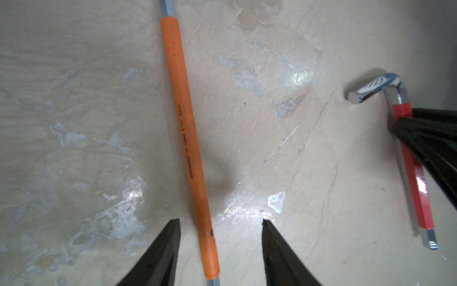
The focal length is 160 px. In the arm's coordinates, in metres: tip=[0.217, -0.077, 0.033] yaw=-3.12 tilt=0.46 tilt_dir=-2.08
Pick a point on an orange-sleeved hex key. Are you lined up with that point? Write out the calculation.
Orange-sleeved hex key: pixel (188, 138)
Where the gripper would land: (213, 217)
Error right in the picture ≈ -0.016 m
Error up in the picture ≈ 0.050 m
Picture right, in the arm's axes = (cos(yaw), sin(yaw)) = (cos(-3.12), sin(-3.12)) = (-1.000, -0.022)
Picture up, in the arm's axes = (-sin(yaw), cos(yaw)) = (0.022, -1.000)
Move = error right × picture right + error up × picture up = -0.016 × (-1.000, -0.022) + 0.050 × (0.022, -1.000) = (0.017, -0.050) m
Target = tip + move = (0.217, -0.077) + (0.017, -0.050) = (0.234, -0.127) m
Length of the move = √(0.017² + (-0.050)²) = 0.053 m
Lined up (within 0.02 m)? 0.053 ≥ 0.02, so no
